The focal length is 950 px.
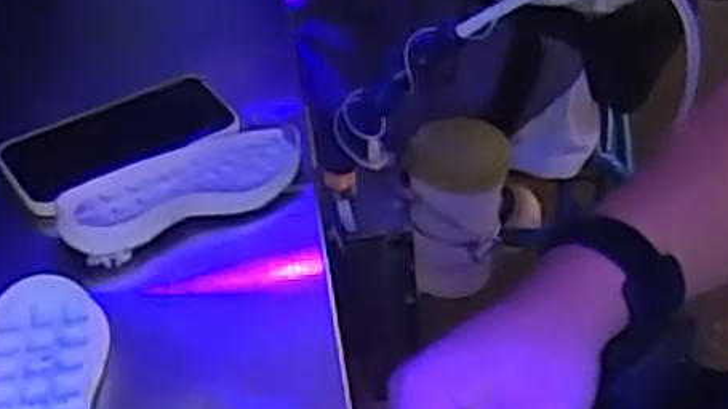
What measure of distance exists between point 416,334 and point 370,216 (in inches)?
5.05

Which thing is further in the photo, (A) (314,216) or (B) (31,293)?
(A) (314,216)

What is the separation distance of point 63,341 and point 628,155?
662mm

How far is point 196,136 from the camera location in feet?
2.24

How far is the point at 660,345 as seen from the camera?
0.46 metres

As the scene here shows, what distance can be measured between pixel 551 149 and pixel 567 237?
1.646 ft

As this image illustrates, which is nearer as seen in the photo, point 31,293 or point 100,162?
point 31,293

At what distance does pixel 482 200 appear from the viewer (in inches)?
27.96

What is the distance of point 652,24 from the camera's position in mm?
887

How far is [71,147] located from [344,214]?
0.639ft

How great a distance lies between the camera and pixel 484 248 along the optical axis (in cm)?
74.0

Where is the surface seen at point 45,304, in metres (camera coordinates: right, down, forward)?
(-0.182, 0.058, 0.570)

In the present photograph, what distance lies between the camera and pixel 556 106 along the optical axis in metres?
0.91

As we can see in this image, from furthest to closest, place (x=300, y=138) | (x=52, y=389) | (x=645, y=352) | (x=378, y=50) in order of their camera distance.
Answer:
(x=378, y=50)
(x=300, y=138)
(x=52, y=389)
(x=645, y=352)

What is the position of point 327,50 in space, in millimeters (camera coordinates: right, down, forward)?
(-34, -149, 926)

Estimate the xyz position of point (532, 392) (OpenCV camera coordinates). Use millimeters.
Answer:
(71, 79, 394)

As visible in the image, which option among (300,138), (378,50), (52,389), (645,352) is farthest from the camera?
(378,50)

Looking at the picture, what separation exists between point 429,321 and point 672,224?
0.33 metres

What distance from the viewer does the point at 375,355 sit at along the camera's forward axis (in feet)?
2.58

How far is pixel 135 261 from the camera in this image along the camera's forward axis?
613 mm

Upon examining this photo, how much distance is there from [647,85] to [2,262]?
2.060 feet

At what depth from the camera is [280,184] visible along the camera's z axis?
25.27 inches

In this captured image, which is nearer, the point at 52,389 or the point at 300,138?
the point at 52,389
